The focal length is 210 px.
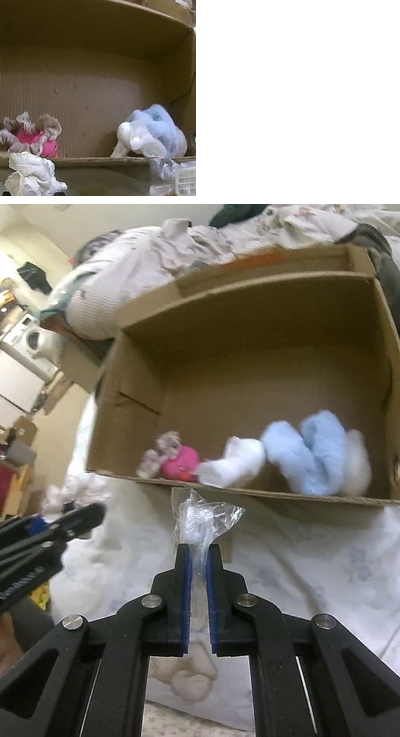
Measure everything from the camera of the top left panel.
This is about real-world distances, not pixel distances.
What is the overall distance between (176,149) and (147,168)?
1.90 inches

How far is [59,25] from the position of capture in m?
0.273

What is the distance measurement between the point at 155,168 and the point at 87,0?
19.7cm

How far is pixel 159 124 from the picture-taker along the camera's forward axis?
0.234 m

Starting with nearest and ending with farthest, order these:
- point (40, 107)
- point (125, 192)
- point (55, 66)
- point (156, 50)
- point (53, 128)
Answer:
point (53, 128) → point (125, 192) → point (40, 107) → point (55, 66) → point (156, 50)

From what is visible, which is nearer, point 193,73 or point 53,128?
point 53,128

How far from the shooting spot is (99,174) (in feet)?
0.794

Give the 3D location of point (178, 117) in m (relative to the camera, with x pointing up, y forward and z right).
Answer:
(-0.024, 0.329, 0.132)

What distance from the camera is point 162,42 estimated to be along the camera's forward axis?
0.325 meters

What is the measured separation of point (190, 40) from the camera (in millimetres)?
304

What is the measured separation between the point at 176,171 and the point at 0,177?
0.175 metres

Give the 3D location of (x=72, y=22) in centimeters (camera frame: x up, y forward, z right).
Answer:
(10.1, 27.2, -2.8)

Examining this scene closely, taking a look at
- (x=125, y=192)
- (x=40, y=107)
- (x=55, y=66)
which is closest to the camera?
(x=125, y=192)

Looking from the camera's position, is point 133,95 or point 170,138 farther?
point 133,95

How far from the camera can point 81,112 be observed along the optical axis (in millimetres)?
280

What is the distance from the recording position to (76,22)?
0.891 ft

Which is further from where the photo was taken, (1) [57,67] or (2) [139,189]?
(1) [57,67]

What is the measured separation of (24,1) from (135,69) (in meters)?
0.203

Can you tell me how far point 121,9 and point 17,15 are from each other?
0.131m

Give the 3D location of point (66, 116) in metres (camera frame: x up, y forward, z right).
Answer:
(-0.024, 0.271, -0.040)

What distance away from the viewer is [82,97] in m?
0.293

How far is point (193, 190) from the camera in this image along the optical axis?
0.443ft

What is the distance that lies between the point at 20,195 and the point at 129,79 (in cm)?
27.6
